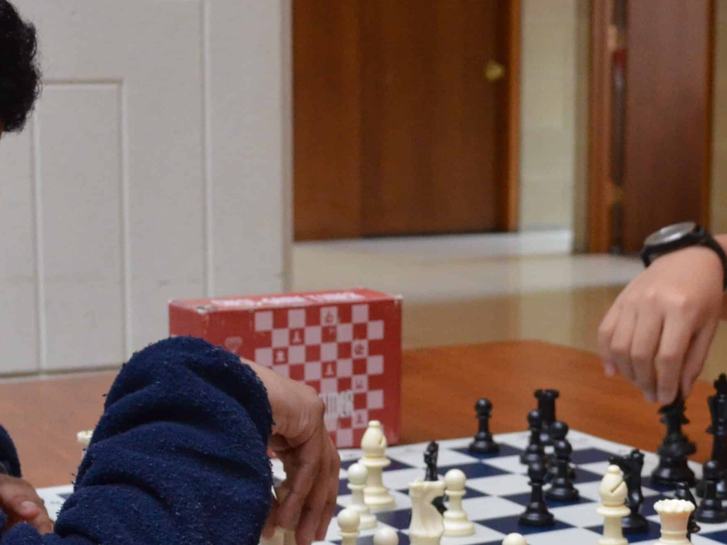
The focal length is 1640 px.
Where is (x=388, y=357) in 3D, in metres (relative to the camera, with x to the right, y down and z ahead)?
(0.03, 0.09, 1.65)

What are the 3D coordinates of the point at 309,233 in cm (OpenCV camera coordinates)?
(-27, -20, 845)

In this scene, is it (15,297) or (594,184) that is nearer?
(15,297)

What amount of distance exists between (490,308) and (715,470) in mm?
4769

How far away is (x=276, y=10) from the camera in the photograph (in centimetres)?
288

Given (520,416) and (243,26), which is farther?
(243,26)

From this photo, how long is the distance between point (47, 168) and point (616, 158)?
5351 millimetres

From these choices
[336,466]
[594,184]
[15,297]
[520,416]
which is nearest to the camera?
[336,466]

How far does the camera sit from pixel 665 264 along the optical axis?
162 centimetres

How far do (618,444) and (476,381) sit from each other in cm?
35

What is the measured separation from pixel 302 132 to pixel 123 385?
7.36 m

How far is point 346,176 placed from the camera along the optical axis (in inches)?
333

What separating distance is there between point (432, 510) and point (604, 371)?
2.19 feet

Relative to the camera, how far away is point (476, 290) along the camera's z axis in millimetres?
6673

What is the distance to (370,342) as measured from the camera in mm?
1642

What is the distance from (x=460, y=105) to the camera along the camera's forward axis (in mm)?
8625

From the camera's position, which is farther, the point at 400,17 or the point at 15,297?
the point at 400,17

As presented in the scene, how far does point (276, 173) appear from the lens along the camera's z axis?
2.95 m

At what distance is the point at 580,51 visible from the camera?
782cm

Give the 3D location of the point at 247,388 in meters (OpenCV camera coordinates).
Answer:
(-0.07, 0.07, 0.99)

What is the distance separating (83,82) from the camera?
9.13 ft

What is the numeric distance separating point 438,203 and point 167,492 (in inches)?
307

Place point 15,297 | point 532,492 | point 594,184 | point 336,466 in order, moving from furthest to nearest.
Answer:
point 594,184 → point 15,297 → point 532,492 → point 336,466
